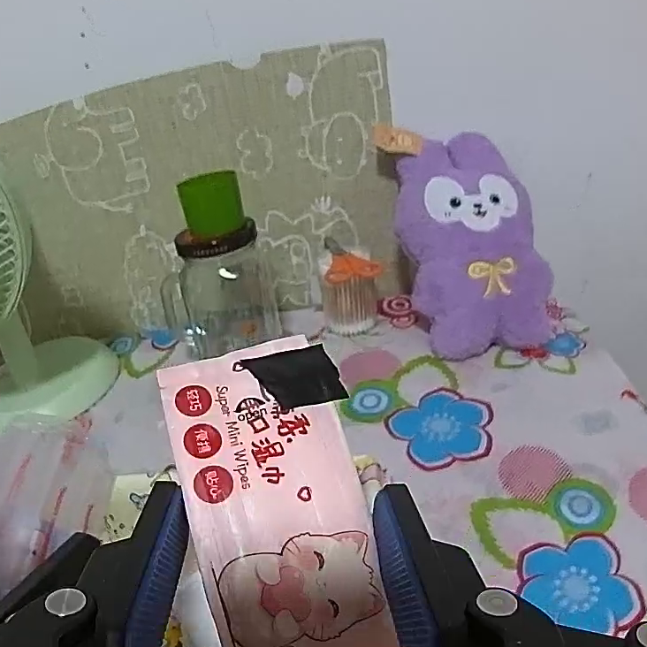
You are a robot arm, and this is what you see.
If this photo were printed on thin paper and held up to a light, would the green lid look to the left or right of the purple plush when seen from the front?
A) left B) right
A)
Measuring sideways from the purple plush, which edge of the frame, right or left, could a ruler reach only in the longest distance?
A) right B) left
B)
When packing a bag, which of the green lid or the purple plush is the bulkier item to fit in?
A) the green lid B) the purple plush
B)
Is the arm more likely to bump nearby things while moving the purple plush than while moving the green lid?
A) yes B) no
A)
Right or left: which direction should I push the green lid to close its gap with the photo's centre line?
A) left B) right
B)
